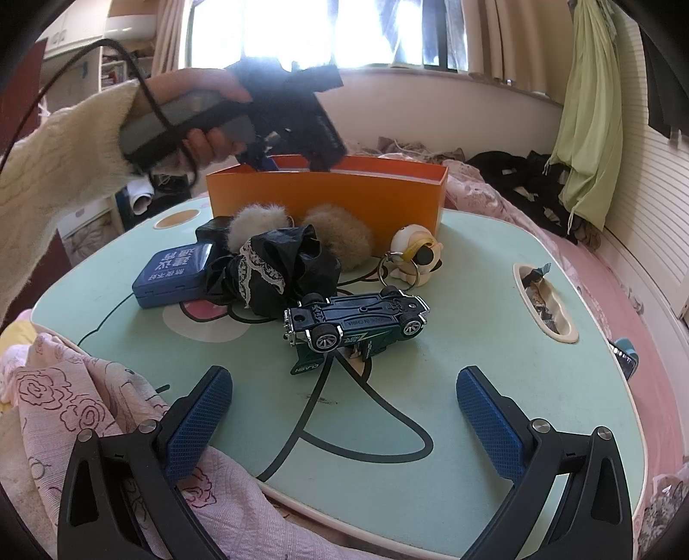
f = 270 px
1. Which of these two is further from the camera: the surface at (499,145), the surface at (373,181)?
surface at (499,145)
2. please estimate depth for the surface at (407,305)
In m, please. Roughly is fine. Digits only.
0.15
3. How far away does the surface at (459,244) sit from the point where this was shot in m? Roughly is fine. Digits only.
0.26
4. Can you estimate how far the surface at (215,459) is from the surface at (514,316) in m? Roughly is fine. Digits only.
0.21
5. What's the camera depth reading for the surface at (215,459) in m? Roughly is fine. Digits only.
0.09
6. The surface at (356,170): less than 0.7 m from camera? Yes or no?
Yes
